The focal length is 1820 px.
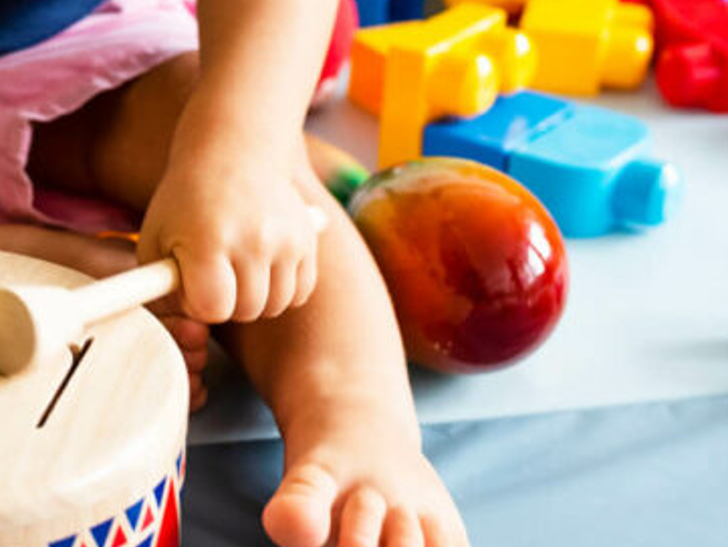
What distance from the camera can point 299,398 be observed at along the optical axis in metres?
0.72

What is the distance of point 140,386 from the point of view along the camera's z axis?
23.9 inches

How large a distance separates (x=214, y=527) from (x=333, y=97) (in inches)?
19.1

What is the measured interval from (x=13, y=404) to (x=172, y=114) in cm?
30

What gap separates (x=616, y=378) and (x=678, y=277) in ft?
0.39

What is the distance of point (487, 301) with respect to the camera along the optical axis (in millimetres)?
786

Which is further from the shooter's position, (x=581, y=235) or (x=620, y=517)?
(x=581, y=235)

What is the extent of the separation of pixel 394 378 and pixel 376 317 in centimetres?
3

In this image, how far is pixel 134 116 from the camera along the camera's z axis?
2.89 ft

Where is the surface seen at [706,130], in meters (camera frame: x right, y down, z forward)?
(0.21, -0.09, 1.14)

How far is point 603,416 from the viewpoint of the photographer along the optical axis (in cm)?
81

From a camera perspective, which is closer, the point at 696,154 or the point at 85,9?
the point at 85,9

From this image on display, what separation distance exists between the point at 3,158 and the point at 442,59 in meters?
0.26

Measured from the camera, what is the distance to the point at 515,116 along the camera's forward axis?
103 cm

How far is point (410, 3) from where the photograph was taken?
4.08 ft

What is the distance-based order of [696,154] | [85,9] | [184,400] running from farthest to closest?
[696,154]
[85,9]
[184,400]

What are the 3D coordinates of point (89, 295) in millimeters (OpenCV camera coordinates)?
(-92, 8, 609)

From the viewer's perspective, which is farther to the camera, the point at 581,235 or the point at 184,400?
the point at 581,235

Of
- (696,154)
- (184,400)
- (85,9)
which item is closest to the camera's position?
(184,400)

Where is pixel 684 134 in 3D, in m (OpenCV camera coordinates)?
(0.19, -0.08, 1.14)

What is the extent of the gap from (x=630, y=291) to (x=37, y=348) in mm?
421

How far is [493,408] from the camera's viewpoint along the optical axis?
0.81 meters

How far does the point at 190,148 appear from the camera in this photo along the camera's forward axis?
2.29 feet
